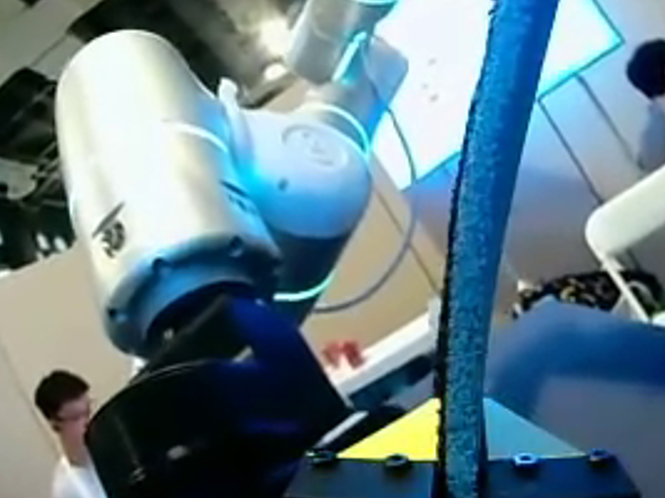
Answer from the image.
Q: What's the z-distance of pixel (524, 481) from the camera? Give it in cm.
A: 7.6 centimetres
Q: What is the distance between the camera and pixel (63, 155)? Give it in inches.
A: 10.8 inches
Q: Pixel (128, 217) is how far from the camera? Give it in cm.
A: 22.4 centimetres
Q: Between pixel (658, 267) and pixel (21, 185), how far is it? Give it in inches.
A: 270.5 inches
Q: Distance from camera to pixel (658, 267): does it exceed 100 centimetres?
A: yes
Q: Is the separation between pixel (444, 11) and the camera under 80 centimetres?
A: no
